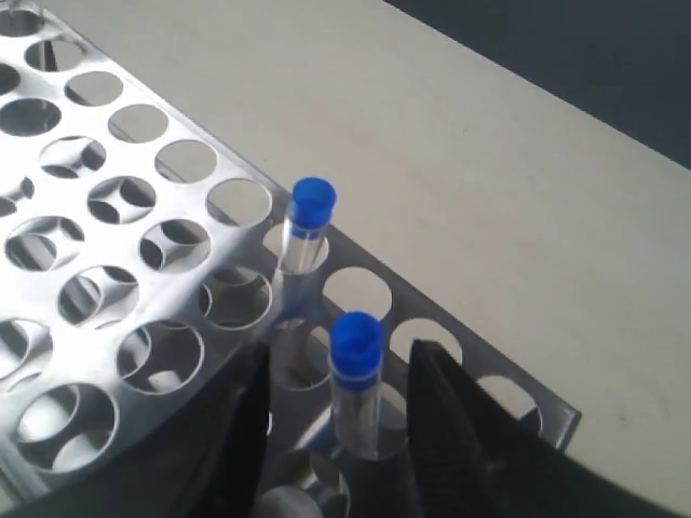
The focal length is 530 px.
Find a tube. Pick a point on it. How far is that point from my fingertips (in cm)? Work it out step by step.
Where the fingertips would meet: pixel (341, 378), depth ≈ 12.0 cm
Tube: pixel (356, 355), depth ≈ 11.6 cm
Ahead = object depth - fingertip depth = 11.6 - 12.0 = -0.4 cm
Right of the fingertips ≈ 0.3 cm
Down from the fingertips ≈ -0.6 cm
Straight-line distance = √(ahead² + right² + down²) = √((-0.4)² + 0.3² + (-0.6)²) = 0.8 cm
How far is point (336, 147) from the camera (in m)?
0.339
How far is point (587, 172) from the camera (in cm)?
36.8
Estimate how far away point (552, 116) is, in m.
0.405
